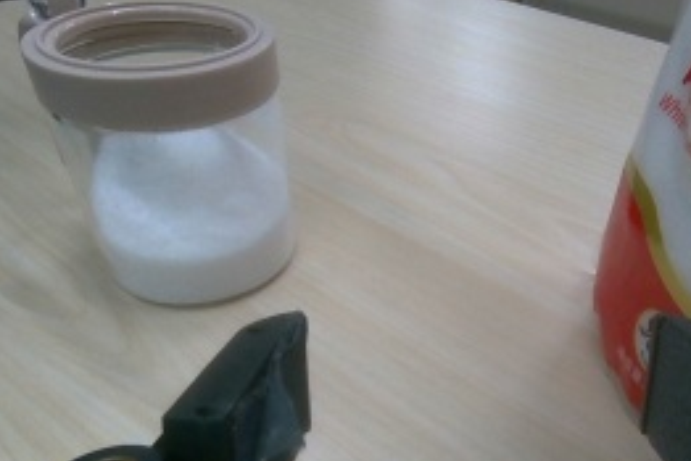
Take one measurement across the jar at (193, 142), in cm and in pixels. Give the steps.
Physical size ≈ 7.6 cm
Endpoints: (61, 155), (284, 134)
Apparent size = √((284 - 61)² + (155 - 134)²) = 224 px
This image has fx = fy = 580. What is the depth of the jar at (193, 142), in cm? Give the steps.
Distance from the camera = focal length × physical size / apparent size = 580 × 7.6 / 224 = 19.7 cm
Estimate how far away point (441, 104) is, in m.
0.38
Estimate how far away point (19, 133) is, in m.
0.33
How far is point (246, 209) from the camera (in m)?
0.21
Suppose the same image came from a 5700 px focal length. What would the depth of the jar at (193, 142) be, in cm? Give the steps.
Distance from the camera = focal length × physical size / apparent size = 5700 × 7.6 / 224 = 193.4 cm
